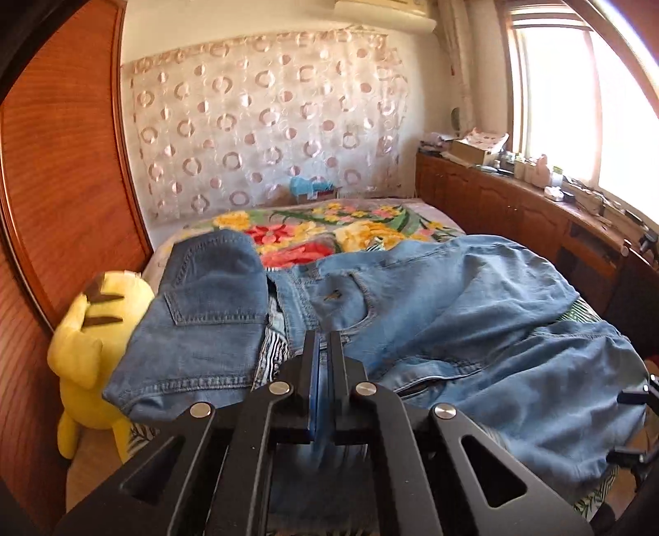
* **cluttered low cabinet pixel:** [515, 214]
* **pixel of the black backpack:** not in view
